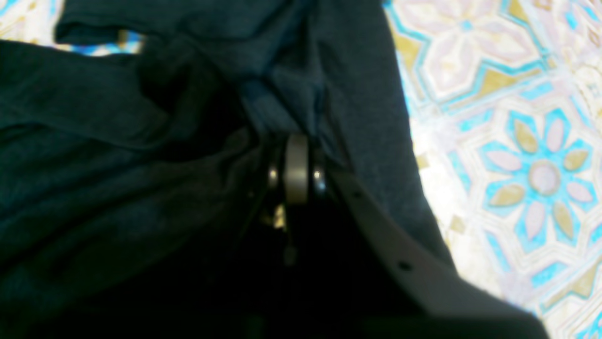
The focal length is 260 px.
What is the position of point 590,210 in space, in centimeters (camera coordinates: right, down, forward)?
(13.4, 1.9, 11.6)

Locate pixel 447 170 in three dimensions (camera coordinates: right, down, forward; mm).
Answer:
(68, 0, 119)

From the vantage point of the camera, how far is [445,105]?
125 millimetres

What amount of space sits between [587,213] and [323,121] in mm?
129

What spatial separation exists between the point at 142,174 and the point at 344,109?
0.086m

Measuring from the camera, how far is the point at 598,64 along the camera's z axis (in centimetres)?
13.0

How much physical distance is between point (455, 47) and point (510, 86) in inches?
1.31

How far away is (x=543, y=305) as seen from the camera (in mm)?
109

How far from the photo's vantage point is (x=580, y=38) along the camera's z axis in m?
0.132

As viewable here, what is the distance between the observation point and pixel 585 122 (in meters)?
0.124

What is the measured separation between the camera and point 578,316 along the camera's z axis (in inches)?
4.27

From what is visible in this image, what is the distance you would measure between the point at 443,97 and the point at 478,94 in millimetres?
17

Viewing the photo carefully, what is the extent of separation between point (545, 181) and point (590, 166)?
0.080ft

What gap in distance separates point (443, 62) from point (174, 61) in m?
0.127

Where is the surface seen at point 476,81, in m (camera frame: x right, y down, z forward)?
(0.087, -0.044, 0.127)

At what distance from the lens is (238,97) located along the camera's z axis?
0.109m

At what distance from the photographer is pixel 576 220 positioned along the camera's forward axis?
116 mm

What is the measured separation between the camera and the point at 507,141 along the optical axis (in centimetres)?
12.2
